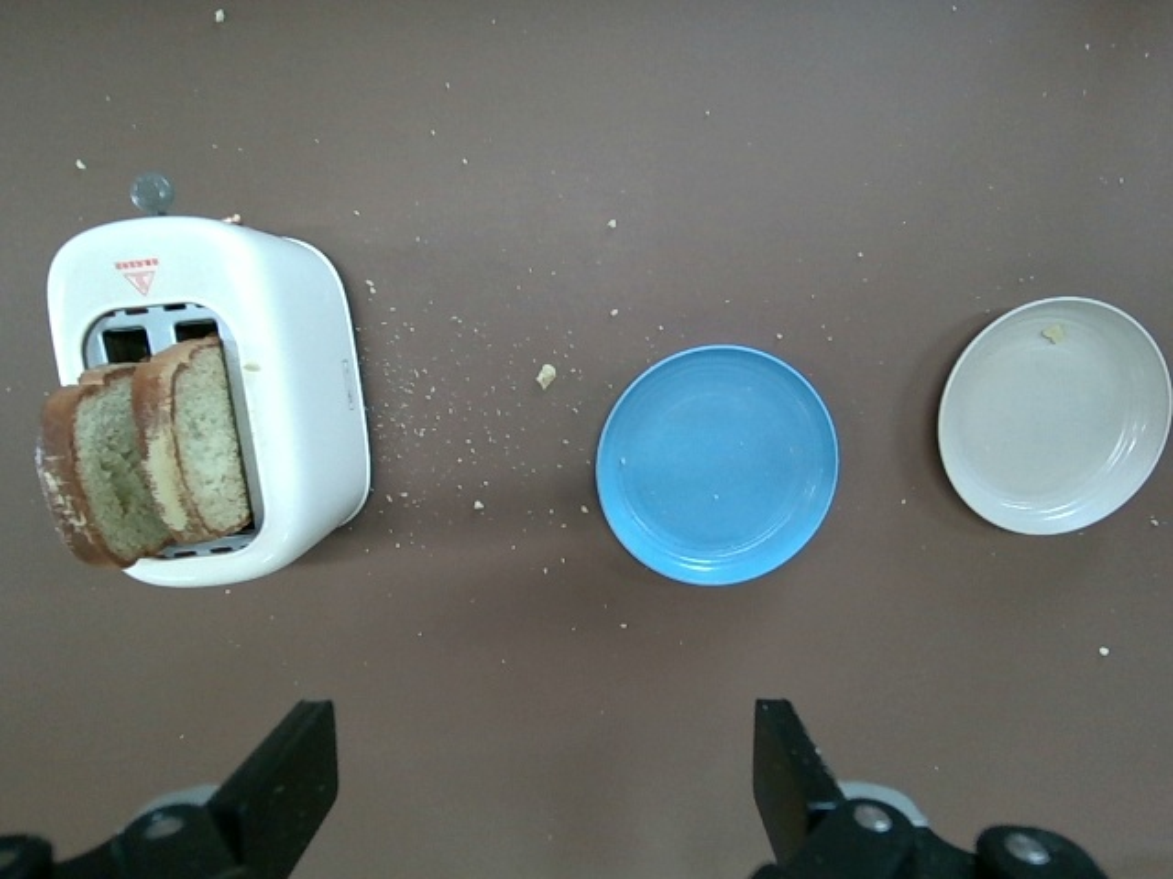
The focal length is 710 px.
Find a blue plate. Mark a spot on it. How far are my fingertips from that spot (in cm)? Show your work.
Where the fingertips would meet: pixel (548, 715), depth ≈ 16.4 cm
Blue plate: pixel (715, 464), depth ≈ 59.3 cm
Ahead = object depth - fingertip depth = 59.3 - 16.4 = 42.9 cm
Right of the fingertips ≈ 11.3 cm
Down from the fingertips ≈ -4.8 cm
Straight-line distance = sqrt(ahead^2 + right^2 + down^2) = sqrt(42.9^2 + 11.3^2 + (-4.8)^2) = 44.6 cm
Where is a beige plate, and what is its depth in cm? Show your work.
Location: (1056, 442)
Edge pixels: (1054, 297), (1054, 533)
Apparent span = 533 - 297 = 236 px
Physical span ≈ 19.8 cm
Distance = focal length * physical span / apparent span = 710 * 19.8 / 236 = 59.6 cm
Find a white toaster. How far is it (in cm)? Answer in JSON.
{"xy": [301, 403], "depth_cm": 43.9}
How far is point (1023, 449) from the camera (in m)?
0.597
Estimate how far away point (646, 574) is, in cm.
61.2
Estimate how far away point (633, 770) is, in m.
0.643
